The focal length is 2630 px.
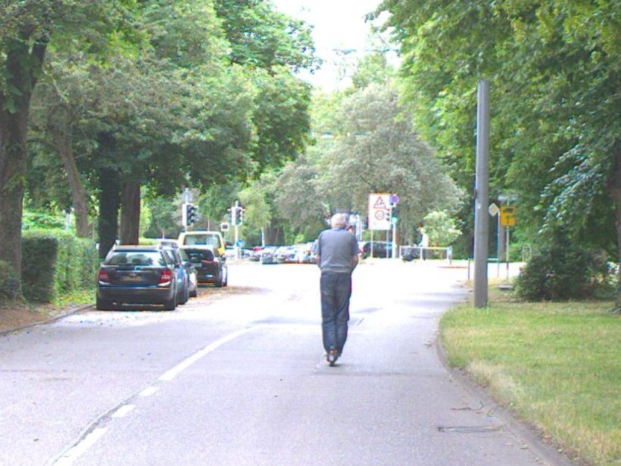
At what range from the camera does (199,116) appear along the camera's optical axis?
73547 millimetres

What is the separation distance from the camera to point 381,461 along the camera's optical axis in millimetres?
18143

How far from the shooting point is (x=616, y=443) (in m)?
17.7

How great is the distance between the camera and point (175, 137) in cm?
7779

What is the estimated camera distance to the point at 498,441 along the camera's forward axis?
20.0m

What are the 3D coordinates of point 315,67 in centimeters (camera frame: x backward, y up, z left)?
(-7867, 489, -16)

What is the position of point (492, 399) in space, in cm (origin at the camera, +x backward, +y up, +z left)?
(-2546, -160, -176)

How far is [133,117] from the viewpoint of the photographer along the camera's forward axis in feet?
252

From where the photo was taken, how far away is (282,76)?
256ft

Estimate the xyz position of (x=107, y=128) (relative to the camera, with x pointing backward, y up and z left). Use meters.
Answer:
(-76.28, 3.00, 5.88)

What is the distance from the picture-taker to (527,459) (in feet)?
60.7

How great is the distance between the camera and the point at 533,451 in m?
19.2
